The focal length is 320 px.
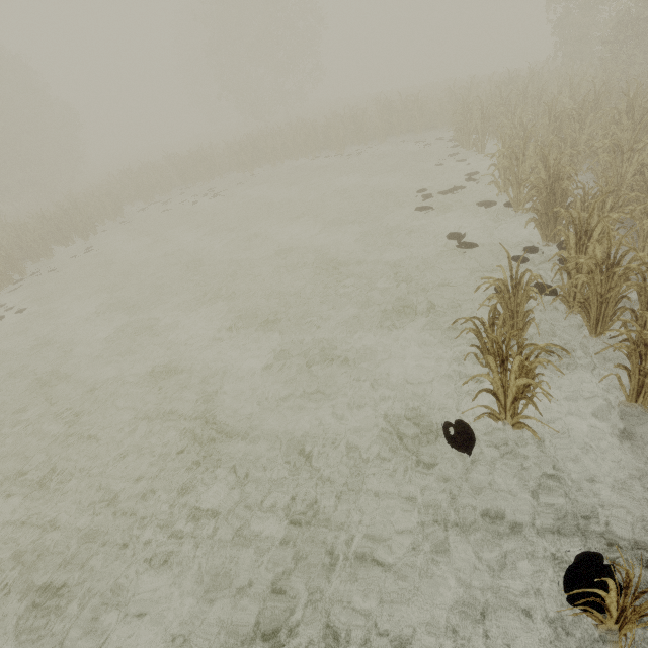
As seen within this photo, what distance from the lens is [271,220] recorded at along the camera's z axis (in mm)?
13352

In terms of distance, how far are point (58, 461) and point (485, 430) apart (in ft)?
24.3

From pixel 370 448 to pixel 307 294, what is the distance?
4641mm

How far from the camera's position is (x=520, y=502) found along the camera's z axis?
12.0 ft

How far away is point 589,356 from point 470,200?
276 inches

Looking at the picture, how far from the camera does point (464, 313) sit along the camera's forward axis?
639cm

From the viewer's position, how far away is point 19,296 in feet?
42.9

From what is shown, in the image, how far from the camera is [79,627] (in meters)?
3.89

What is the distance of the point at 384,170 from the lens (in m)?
14.8

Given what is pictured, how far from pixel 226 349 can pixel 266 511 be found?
12.8 feet

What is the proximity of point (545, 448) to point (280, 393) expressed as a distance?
409cm

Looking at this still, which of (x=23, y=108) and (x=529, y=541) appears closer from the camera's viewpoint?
(x=529, y=541)

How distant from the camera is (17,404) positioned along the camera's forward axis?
763 centimetres

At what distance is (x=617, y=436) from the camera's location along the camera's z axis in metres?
3.84

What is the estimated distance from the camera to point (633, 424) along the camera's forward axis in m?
3.88

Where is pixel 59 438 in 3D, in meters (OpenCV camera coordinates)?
(-5.29, 2.29, 6.47)

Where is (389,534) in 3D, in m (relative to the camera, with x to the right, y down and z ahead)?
(0.78, 2.50, 3.85)

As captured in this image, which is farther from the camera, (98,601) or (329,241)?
(329,241)

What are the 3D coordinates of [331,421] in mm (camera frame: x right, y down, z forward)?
(124, 1593, 5281)

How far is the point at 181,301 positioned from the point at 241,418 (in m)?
5.44

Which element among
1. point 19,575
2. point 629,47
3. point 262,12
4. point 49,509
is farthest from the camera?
point 262,12

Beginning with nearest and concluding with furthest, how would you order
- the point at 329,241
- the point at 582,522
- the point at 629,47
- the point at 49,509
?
the point at 582,522, the point at 49,509, the point at 329,241, the point at 629,47
